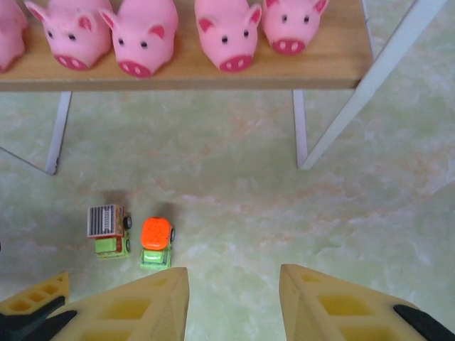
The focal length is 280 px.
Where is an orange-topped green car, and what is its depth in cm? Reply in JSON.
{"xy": [158, 232], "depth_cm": 25.2}
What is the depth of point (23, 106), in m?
0.33
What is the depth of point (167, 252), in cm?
26.3
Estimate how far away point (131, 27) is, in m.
0.13
